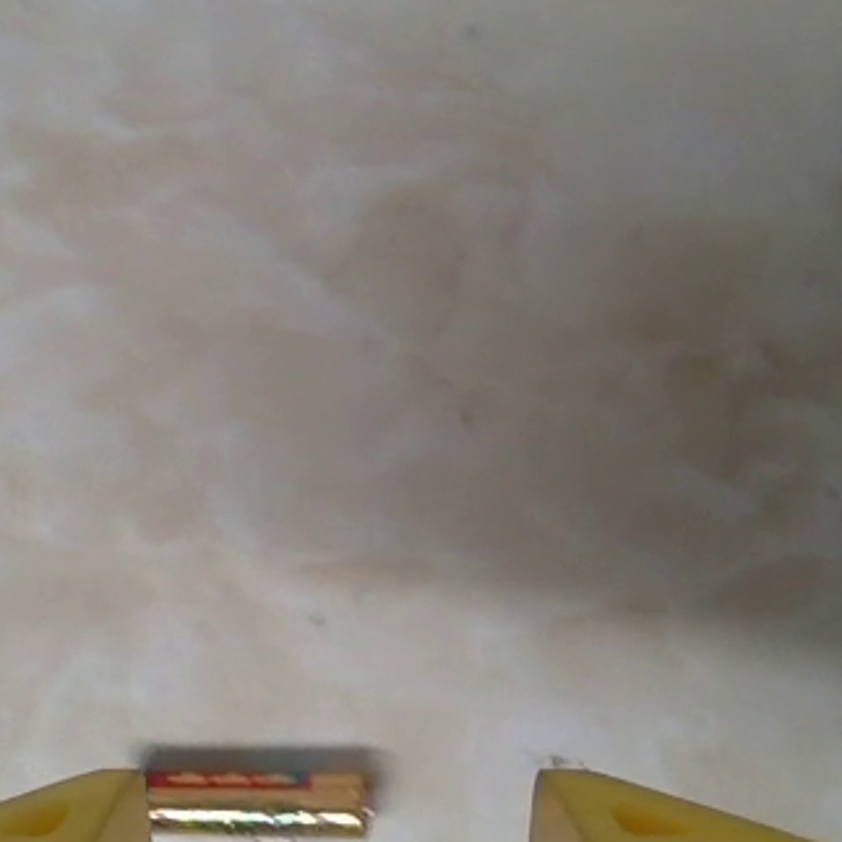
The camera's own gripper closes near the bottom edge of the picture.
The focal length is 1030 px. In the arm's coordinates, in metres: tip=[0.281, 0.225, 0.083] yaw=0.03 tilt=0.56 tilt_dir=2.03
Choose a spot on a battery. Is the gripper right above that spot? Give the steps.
Battery: pixel (256, 791)
Going straight down, the gripper lands at: (456, 677)
Error right in the image ≈ -0.032 m
Error up in the image ≈ -0.019 m
Image right, in the arm's axes = (cos(yaw), sin(yaw)) = (cos(0.03), sin(0.03)) = (1.000, 0.030)
Image up, in the arm's axes = (-sin(yaw), cos(yaw)) = (-0.030, 1.000)
Move = error right · image right + error up · image up = -0.032 · (1.000, 0.030) + (-0.019) · (-0.030, 1.000) = (-0.031, -0.020) m
Goal = tip + move = (0.281, 0.225) + (-0.031, -0.020) = (0.250, 0.205) m
Length of the move = √((-0.031)² + (-0.020)²) = 0.037 m
Lined up (within 0.02 m)? 0.037 ≥ 0.02, so no
